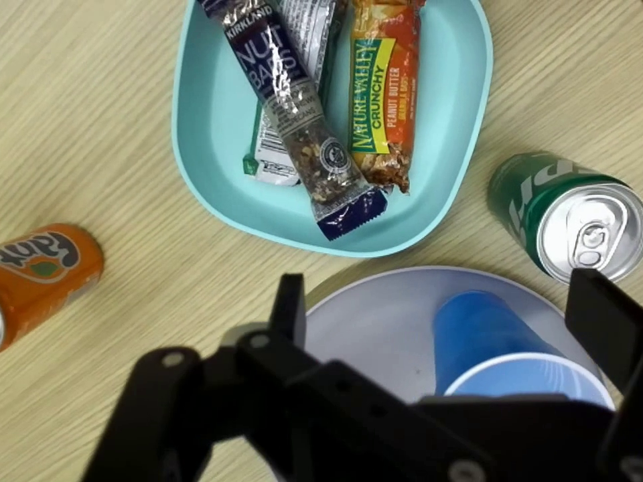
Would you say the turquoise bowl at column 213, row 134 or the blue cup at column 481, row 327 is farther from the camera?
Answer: The turquoise bowl.
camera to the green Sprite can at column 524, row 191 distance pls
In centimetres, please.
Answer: 27.0 centimetres.
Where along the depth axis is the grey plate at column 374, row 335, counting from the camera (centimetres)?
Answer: 36.8 centimetres.
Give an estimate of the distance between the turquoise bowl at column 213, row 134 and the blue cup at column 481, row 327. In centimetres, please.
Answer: 21.4 centimetres.
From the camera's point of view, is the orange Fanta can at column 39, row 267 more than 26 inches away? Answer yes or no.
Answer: No.
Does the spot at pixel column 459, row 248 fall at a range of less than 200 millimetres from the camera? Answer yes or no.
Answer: No.
